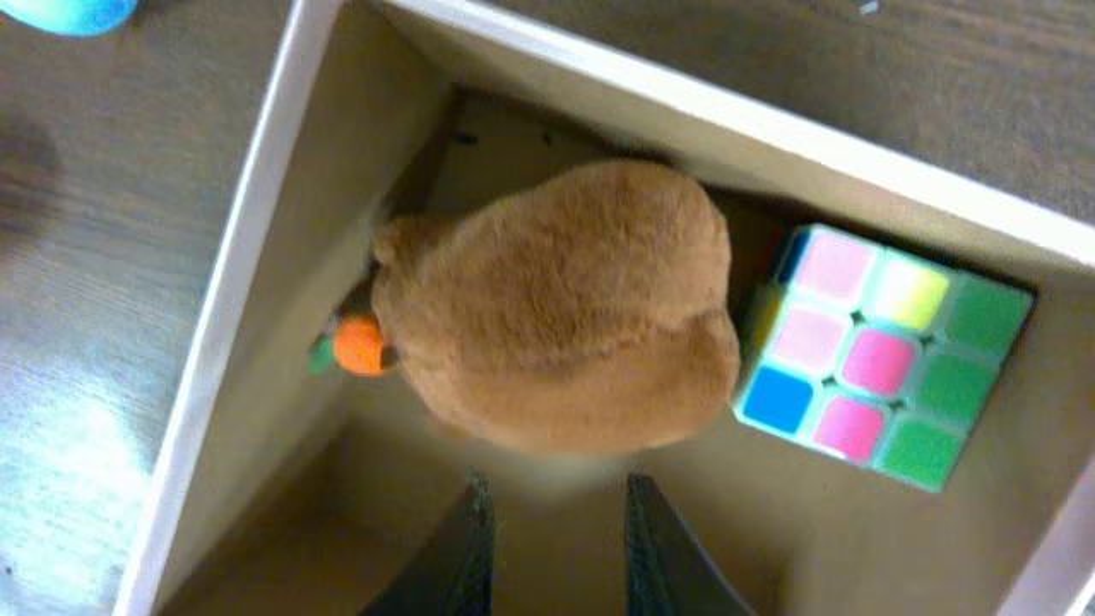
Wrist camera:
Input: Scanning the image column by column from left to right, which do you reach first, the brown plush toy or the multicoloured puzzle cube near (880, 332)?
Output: The brown plush toy
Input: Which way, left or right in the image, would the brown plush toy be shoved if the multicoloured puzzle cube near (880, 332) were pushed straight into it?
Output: Left
